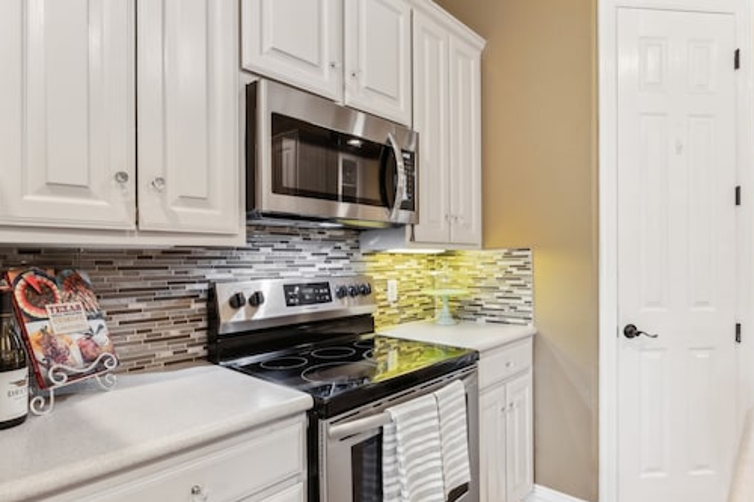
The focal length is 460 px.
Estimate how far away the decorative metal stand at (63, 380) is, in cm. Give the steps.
Opposite edges: (29, 399), (118, 364)
Physical size ≈ 24.6 cm
Size in pixels = √((118 − 29)² + (399 − 364)²) = 96 px
Distance = focal length × physical size / size in pixels = 460 × 24.6 / 96 = 117.9 cm
